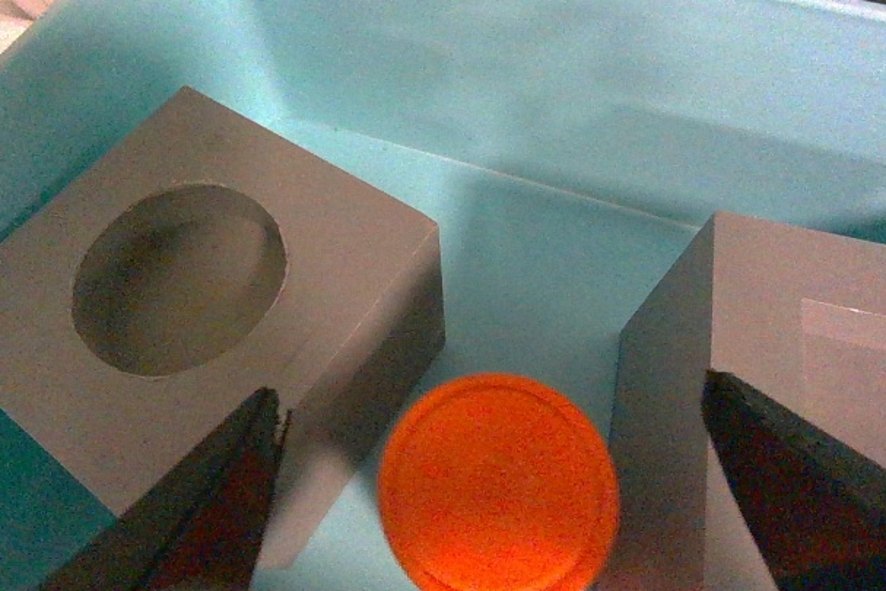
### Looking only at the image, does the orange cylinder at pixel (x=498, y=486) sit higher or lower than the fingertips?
lower

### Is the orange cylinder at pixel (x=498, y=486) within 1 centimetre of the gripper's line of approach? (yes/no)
no

